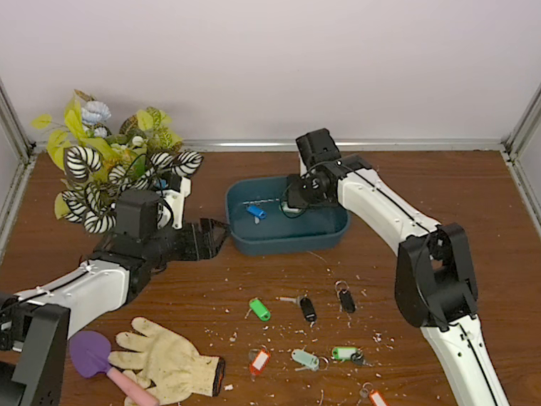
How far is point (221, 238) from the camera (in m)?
0.886
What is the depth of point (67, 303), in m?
0.539
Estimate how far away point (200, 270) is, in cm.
102.7
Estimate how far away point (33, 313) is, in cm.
52.3
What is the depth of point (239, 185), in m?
1.068
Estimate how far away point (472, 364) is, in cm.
68.1
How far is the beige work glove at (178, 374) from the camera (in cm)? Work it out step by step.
Edge pixels: (132, 350), (223, 397)
Actual span ≈ 18.1 cm
Apparent span = √((223 - 132)² + (397 - 350)²) = 102 px
Focal length ≈ 520 px
Distance from the camera = focal length · actual span / apparent span = 520 · 18.1 / 102 = 92.3 cm
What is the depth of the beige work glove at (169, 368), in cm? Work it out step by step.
Edge pixels: (154, 397), (184, 338)
Actual span ≈ 10.8 cm
Apparent span = √((184 - 154)² + (397 - 338)²) = 66 px
Distance from the camera = focal length · actual span / apparent span = 520 · 10.8 / 66 = 85.1 cm
